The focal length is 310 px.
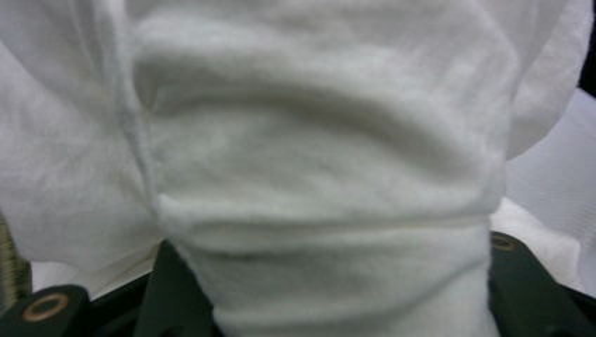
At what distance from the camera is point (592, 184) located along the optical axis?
413 millimetres

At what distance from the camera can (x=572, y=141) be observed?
1.483 feet

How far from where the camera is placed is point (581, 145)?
0.45 metres

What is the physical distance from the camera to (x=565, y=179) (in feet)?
1.37

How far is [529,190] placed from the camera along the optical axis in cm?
40.6

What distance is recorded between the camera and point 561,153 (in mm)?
440

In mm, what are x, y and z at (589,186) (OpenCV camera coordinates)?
(395, 23, 411)

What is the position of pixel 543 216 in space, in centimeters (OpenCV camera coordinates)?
(31.3, 6.2, 38.7)

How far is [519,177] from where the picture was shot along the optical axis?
41.5cm

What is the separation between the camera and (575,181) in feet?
1.36

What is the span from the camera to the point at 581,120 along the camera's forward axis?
0.47 m
